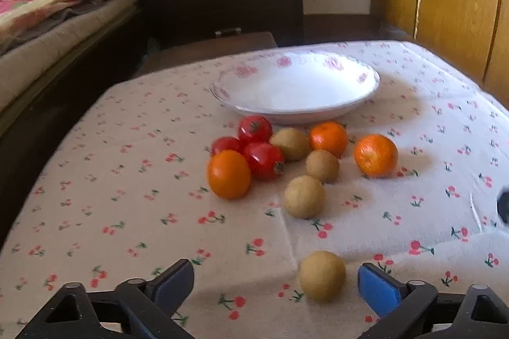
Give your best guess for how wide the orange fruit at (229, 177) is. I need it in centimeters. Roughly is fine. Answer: In reality, the orange fruit at (229, 177) is 3 centimeters wide.
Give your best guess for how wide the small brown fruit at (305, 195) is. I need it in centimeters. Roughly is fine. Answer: In reality, the small brown fruit at (305, 195) is 3 centimeters wide.
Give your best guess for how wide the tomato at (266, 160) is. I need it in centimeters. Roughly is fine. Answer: In reality, the tomato at (266, 160) is 3 centimeters wide.
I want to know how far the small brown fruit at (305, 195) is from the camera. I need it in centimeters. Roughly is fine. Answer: Along the camera's viewing axis, the small brown fruit at (305, 195) is 19 centimeters out.
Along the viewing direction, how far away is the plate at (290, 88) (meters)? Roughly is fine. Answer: The camera is separated from the plate at (290, 88) by 0.33 meters.
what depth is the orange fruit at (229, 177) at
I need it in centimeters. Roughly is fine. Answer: In camera coordinates, the orange fruit at (229, 177) has a depth of 20 centimeters.
